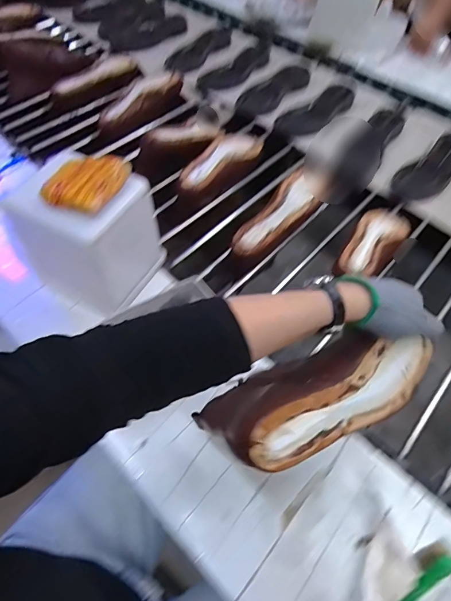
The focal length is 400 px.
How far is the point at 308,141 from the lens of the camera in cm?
94.5

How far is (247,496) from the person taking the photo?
1.534ft

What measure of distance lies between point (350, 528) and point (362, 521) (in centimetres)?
1.6

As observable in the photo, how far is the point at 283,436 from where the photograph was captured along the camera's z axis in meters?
0.361

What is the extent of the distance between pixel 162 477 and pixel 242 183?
59.9 centimetres

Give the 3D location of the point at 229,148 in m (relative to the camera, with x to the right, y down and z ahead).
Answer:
(0.009, -0.309, 0.815)

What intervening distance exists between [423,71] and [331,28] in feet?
0.925

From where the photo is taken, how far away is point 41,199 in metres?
0.501

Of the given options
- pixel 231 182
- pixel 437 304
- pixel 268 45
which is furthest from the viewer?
pixel 268 45

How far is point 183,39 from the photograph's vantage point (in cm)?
122.0

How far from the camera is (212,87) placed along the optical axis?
107.3 cm

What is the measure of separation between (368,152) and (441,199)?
0.189 metres

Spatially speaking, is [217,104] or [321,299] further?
[217,104]

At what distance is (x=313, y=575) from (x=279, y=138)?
0.842 meters

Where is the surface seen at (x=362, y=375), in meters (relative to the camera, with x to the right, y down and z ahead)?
(0.133, 0.073, 0.386)

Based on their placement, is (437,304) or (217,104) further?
(217,104)

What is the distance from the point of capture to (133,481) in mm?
478

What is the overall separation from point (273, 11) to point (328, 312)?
133.5 cm

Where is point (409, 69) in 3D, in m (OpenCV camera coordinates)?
(0.504, -0.631, 1.092)

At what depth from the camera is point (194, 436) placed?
503 mm

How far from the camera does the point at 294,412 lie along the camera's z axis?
0.365 metres

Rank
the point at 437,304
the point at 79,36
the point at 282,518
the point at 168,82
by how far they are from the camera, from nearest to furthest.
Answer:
the point at 282,518 < the point at 437,304 < the point at 168,82 < the point at 79,36

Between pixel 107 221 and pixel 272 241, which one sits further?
pixel 272 241
